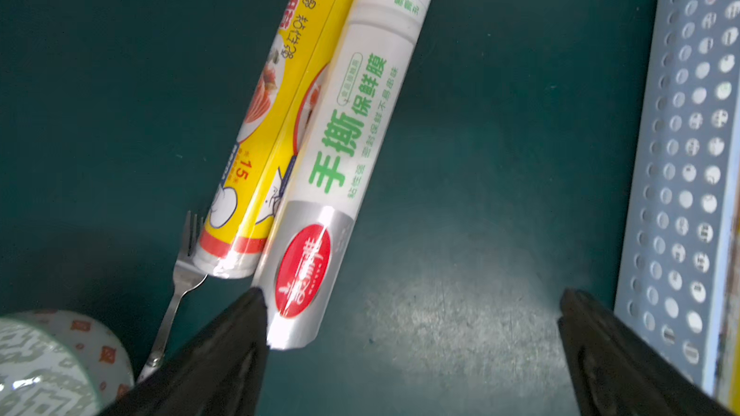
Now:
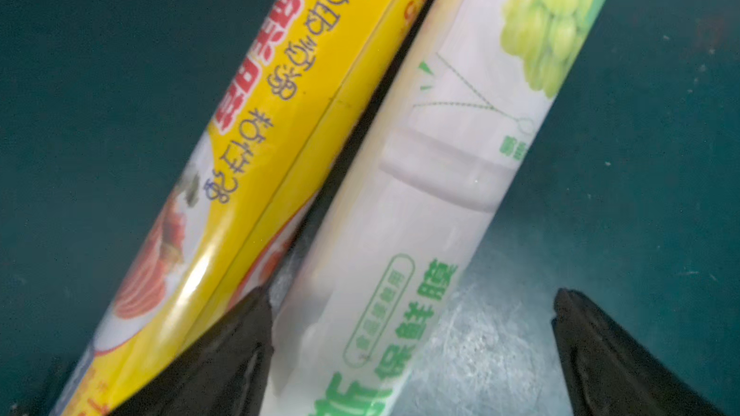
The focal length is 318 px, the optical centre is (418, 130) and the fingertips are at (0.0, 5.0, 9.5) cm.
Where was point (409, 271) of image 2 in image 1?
[360, 59]
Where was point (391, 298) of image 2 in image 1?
[354, 72]
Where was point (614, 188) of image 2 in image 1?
[493, 46]
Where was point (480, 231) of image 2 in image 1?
[404, 52]
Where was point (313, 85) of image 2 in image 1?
[323, 0]
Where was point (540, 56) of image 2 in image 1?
out of view
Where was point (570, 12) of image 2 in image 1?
out of view
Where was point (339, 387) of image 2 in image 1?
[336, 115]
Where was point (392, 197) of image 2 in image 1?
[352, 31]
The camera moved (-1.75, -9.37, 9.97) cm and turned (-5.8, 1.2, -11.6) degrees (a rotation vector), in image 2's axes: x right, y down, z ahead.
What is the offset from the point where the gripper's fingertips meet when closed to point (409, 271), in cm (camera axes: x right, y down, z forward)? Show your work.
Same point in image 1: (360, 59)
Lens distortion: small, but non-square pixels can throw off triangulation
Depth: about 8.2 cm
Right of the camera: about -0.2 cm
Down from the camera: about 3.4 cm
Offset = (right, down, depth) - fingertips = (-0.2, 3.4, 8.2) - (0.0, 5.0, 9.5) = (-0.2, -1.6, -1.3) cm
Would the fingertips close on that exact spot? no
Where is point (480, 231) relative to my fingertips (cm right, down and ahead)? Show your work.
Same point in image 1: (404, 52)
Lens distortion: small, but non-square pixels can throw off triangulation
Depth: about 9.2 cm
Right of the camera = (x - centre x) * depth / focal length = (480 - 418) * 9.2 / 318 = 1.8 cm
Down from the camera = (y - centre y) * depth / focal length = (231 - 130) * 9.2 / 318 = 2.9 cm
Offset = (right, down, depth) - fingertips = (1.8, 2.9, 9.2) - (0.0, 5.0, 9.5) = (1.8, -2.1, -0.3) cm
Would the fingertips close on that exact spot? no
